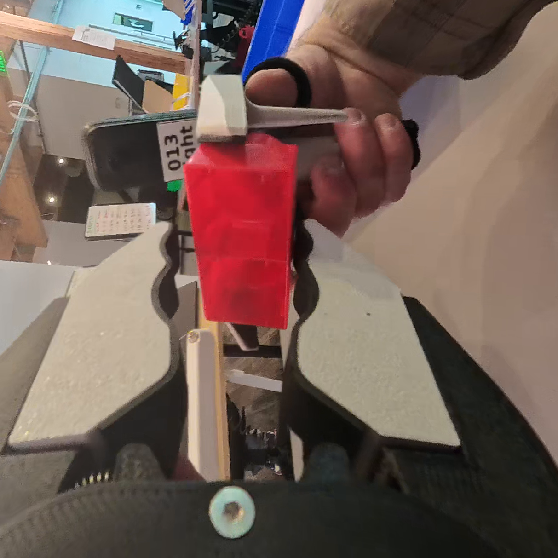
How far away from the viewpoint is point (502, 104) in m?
0.27

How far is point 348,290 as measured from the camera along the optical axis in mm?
97

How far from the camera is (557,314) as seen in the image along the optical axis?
0.23m

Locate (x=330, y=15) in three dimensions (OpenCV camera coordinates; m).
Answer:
(0.027, -0.151, 0.208)

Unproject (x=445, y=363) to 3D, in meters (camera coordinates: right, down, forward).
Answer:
(0.032, 0.017, 0.081)

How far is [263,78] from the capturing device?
152 millimetres

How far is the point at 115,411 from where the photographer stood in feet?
0.21

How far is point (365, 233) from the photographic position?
0.41m

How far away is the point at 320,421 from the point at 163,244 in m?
0.07

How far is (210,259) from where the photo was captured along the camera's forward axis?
0.395ft

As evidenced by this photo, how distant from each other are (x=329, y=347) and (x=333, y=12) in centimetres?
20.8

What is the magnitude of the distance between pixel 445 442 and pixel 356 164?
151mm

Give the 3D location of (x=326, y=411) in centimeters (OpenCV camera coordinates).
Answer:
(0.8, 2.3, 7.0)

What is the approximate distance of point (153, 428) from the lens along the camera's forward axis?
0.228 ft

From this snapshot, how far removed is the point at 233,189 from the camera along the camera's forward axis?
0.343 feet
